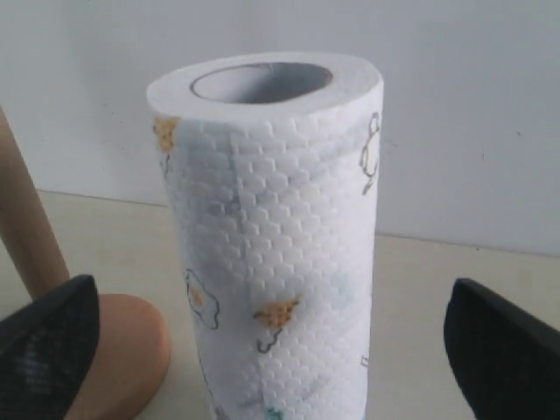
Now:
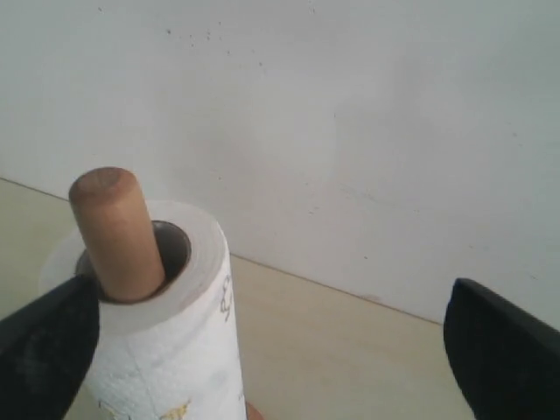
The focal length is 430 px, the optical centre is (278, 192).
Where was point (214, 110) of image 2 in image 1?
[97, 39]
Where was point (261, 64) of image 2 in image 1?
out of view
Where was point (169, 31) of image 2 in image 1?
out of view
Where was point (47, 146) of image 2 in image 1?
out of view
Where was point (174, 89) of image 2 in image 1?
[60, 27]
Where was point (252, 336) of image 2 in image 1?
[155, 258]
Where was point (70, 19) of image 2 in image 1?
out of view
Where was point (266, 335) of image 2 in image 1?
[169, 256]
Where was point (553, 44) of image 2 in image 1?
out of view
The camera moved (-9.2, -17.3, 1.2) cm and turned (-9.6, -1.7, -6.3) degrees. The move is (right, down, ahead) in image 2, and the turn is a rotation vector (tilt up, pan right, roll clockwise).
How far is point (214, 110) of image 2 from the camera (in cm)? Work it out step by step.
In image 1: (97, 39)
Lens distortion: small
With the camera's turn undone = (97, 39) rotated by (9.6, 1.7, 6.3) degrees = (121, -66)
Disparity in y = -66 − 110 = -176 px
Pixels from centre = -66 − 192 = -258 px
Depth = (focal length × move down − pixels from centre × move ahead) ÷ disparity = (430 × (-17.3) − (-258) × 1.2) ÷ (-176) = (-7439 − (-309.6)) ÷ (-176) = -7129.4 ÷ (-176) = 40.5 cm
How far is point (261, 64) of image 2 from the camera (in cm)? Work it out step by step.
In image 1: out of view, so can't triangulate
Depth by eye ≈ 36.0 cm
